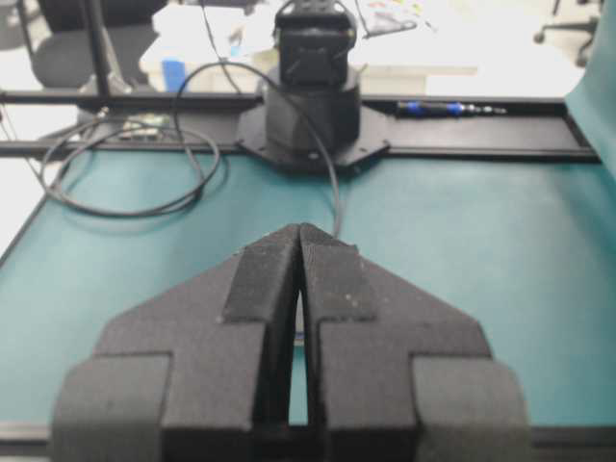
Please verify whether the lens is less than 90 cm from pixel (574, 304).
yep
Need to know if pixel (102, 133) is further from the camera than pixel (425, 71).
nope
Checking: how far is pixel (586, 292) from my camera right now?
~55.2 cm
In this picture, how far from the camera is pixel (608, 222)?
~65.7 cm
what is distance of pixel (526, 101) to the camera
~86.3 cm
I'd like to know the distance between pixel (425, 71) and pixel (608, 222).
~71.2 cm
